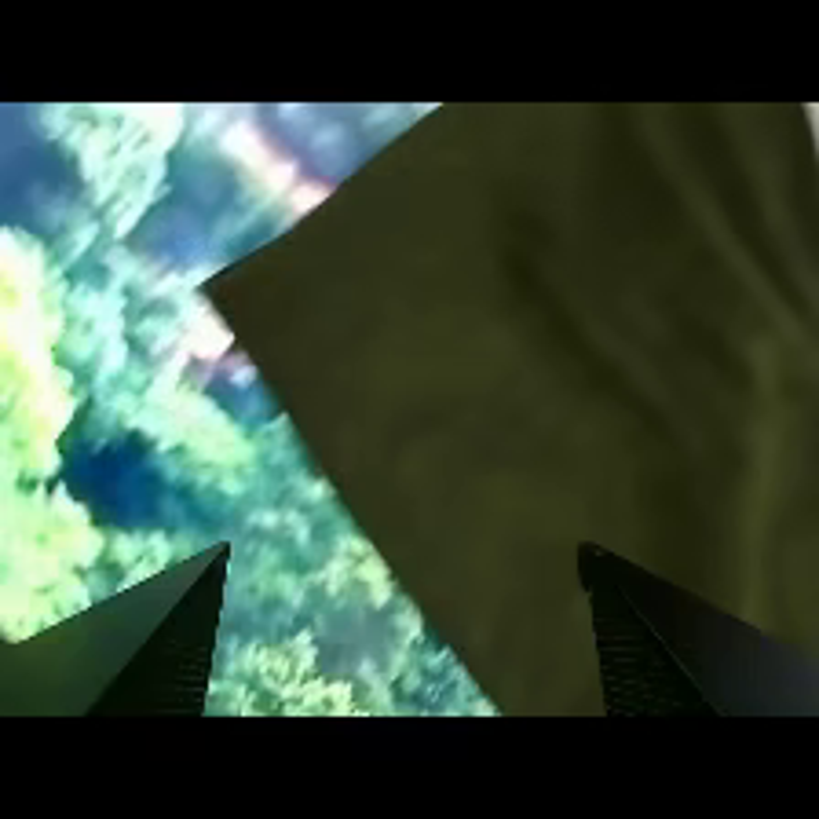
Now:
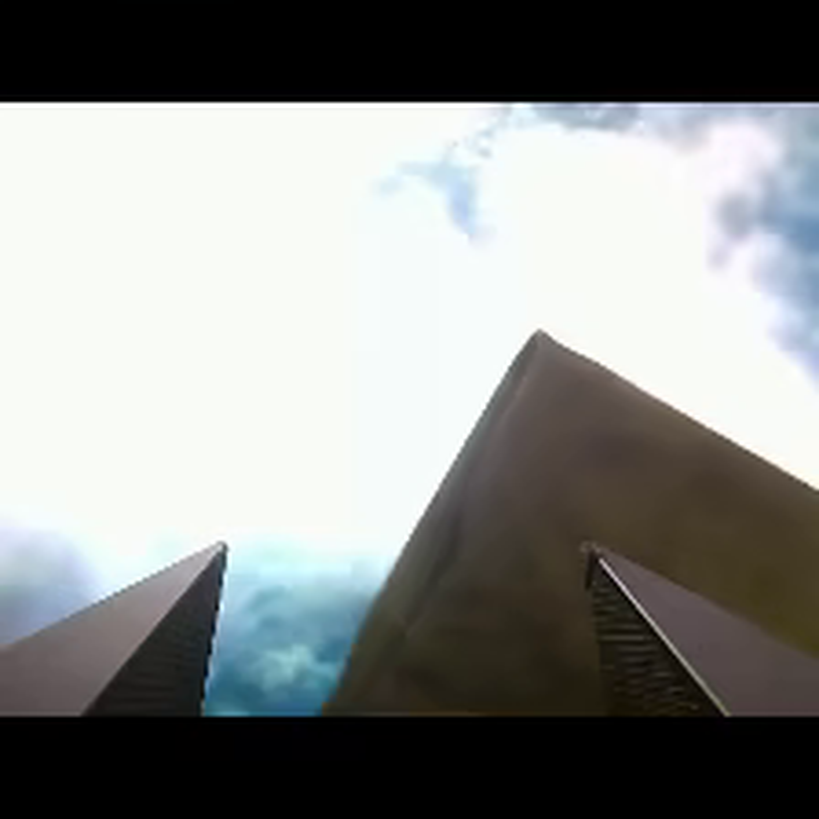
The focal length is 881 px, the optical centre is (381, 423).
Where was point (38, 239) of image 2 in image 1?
out of view
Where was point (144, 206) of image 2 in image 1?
out of view
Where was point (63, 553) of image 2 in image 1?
out of view
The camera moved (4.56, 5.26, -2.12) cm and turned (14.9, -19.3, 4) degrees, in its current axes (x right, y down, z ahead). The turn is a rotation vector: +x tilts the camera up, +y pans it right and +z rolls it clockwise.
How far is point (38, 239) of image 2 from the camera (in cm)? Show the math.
In image 1: out of view, so can't triangulate
Depth ~ 26.1 cm
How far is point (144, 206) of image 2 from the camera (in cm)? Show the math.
In image 1: out of view, so can't triangulate
Depth ~ 26.5 cm
